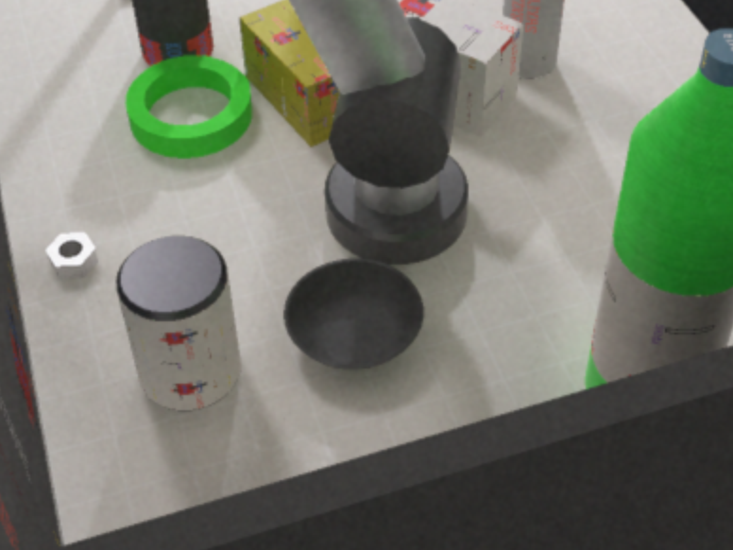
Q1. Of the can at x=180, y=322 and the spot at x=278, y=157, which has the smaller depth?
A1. The can at x=180, y=322, by the look of it.

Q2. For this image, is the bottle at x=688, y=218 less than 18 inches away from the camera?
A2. Nope.

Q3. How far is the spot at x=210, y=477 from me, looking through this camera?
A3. 33.2 inches or so.

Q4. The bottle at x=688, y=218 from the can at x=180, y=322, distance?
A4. Straight line: 12.8 inches.

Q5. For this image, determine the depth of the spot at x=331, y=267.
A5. Around 36.7 inches.

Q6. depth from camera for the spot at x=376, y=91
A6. Roughly 33.4 inches.

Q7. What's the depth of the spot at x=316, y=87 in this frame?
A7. 39.5 inches from the camera.

